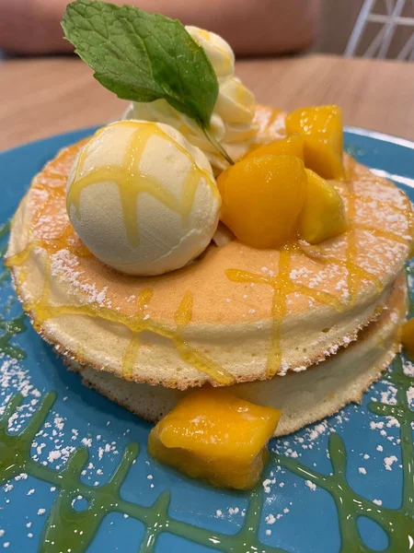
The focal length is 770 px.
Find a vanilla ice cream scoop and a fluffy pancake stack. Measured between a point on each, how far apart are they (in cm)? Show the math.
Vanilla ice cream scoop: at (142, 197), depth ≈ 22.6 cm
Fluffy pancake stack: at (223, 303), depth ≈ 23.3 cm
Difference in the image plane ≈ 3.9 cm
Depth difference = 23.3 − 22.6 = 0.7 cm
Total distance = √(difference in the image plane² + depth difference²) = √(3.9² + 0.7²) = 4.0 cm
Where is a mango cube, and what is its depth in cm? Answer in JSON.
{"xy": [215, 438], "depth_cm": 22.7}
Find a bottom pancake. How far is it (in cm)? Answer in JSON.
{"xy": [288, 388], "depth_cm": 25.1}
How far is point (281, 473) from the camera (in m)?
0.243
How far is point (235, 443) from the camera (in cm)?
22.6
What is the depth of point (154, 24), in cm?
24.2
